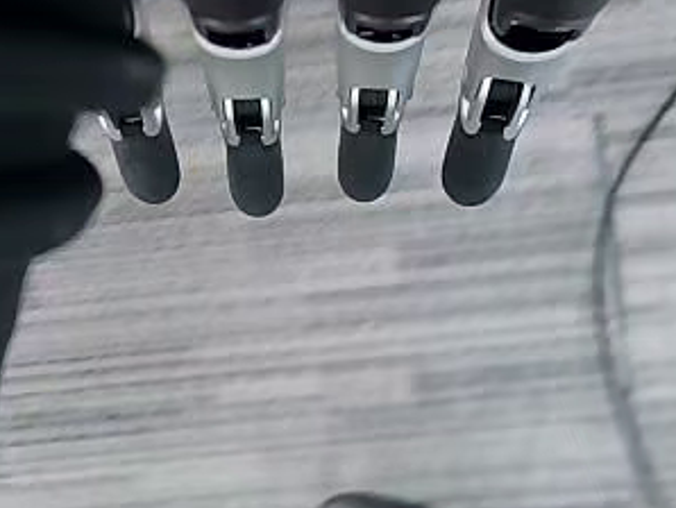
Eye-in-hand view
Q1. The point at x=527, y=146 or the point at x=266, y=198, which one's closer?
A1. the point at x=266, y=198

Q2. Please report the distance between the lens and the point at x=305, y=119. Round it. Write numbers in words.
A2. sixty-three centimetres

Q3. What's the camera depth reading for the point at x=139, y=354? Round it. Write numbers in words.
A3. fifty-nine centimetres

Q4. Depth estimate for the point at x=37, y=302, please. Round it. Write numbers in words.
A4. fifty-nine centimetres

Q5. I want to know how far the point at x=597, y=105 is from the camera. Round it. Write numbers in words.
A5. sixty-five centimetres

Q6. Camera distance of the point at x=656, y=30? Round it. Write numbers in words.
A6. sixty-six centimetres

